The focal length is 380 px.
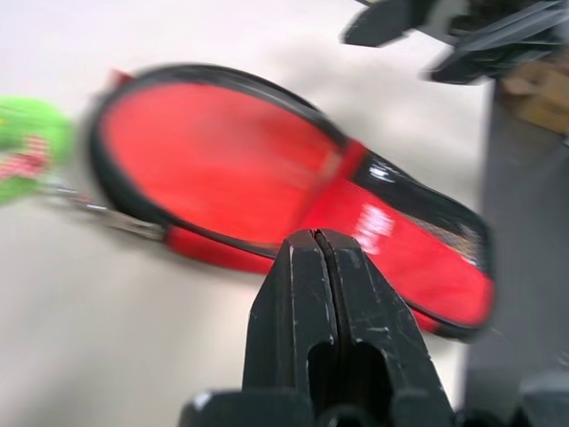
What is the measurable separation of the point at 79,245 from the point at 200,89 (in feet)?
0.52

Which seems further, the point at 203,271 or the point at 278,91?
the point at 278,91

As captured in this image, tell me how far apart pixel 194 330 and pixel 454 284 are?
0.15 m

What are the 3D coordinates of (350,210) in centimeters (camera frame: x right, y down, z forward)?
(4.0, -0.2, 22.9)

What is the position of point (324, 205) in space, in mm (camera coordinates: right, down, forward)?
(24, -5, 229)

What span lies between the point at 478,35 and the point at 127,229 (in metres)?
0.21

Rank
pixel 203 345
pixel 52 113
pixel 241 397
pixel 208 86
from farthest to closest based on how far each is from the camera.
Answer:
pixel 208 86, pixel 52 113, pixel 203 345, pixel 241 397

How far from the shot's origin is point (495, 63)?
0.647 ft

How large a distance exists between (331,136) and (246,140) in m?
0.08

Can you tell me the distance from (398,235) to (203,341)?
0.13m

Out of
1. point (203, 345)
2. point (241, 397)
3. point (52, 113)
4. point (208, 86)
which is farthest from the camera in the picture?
point (208, 86)

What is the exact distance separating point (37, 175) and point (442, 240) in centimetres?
24.6

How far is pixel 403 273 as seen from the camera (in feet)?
0.69

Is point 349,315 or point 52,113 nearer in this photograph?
point 349,315

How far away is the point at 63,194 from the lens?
0.678 ft

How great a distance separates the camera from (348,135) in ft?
1.12

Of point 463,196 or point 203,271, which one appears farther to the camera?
point 463,196

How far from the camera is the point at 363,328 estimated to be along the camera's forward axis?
6.1cm

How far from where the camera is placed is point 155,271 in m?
0.19

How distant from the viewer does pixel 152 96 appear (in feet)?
0.85

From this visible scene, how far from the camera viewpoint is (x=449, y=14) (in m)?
0.23

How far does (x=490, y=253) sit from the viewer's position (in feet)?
0.81

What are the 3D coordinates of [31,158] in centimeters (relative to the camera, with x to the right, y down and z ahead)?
(-14.5, -3.2, 21.2)
